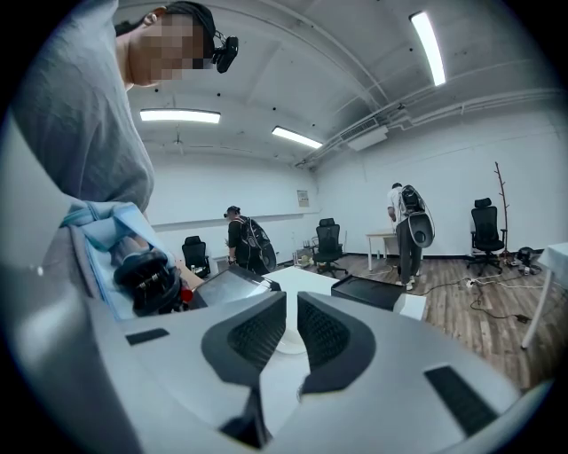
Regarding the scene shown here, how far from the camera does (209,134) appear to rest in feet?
7.132

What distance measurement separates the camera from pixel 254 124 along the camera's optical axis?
227.7 cm

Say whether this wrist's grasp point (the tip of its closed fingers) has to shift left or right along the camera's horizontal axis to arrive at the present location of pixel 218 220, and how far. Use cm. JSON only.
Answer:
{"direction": "left", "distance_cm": 150.2}

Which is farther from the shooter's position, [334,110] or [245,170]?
[245,170]

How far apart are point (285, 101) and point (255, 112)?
57.3 cm

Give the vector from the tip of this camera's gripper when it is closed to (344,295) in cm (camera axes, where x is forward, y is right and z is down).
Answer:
(30.3, 19.6, 18.7)

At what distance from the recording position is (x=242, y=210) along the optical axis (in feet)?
9.658

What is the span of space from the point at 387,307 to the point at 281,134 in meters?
2.568

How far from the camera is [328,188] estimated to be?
3.867 meters

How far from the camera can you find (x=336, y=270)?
2.479 m

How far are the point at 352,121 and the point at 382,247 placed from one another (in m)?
2.982

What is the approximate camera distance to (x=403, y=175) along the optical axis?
2213 mm

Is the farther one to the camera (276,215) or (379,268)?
(276,215)

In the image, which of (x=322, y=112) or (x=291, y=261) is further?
(x=291, y=261)

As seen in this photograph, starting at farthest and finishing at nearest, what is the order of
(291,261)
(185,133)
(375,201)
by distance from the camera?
1. (291,261)
2. (375,201)
3. (185,133)

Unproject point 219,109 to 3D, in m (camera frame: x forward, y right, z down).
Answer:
(1.715, -1.190, -1.983)

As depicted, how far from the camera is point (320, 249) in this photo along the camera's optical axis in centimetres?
264.9

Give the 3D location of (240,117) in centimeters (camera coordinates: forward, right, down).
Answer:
(201.8, -89.8, -200.6)

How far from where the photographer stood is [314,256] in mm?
2456

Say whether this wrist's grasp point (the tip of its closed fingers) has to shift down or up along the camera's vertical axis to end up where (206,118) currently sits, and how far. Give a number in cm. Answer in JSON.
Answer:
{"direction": "up", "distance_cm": 153.0}

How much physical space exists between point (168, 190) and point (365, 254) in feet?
15.435

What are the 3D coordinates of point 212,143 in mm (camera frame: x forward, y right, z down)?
(2346, -1618, -1736)

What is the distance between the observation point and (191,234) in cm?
235.7

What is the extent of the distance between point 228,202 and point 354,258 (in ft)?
10.710

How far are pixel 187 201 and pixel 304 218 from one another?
2997 millimetres

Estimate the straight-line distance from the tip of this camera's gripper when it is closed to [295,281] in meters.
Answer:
0.680

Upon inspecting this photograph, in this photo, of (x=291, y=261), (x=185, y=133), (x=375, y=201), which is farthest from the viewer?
(x=291, y=261)
